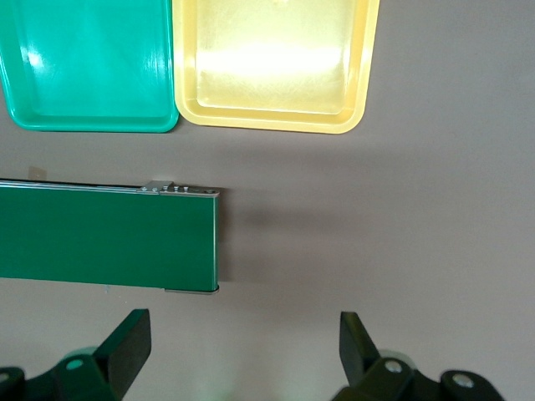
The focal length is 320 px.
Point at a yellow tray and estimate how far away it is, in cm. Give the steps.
Location: (266, 64)
Edge pixels: (175, 66), (369, 66)
Size in the image = 369 − 175 = 194 px
True size ≈ 26.4 cm
Depth = focal length × true size / size in the image = 320 × 26.4 / 194 = 43.5 cm
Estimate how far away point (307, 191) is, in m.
0.512
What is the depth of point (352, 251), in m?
0.539
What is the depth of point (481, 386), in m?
0.093
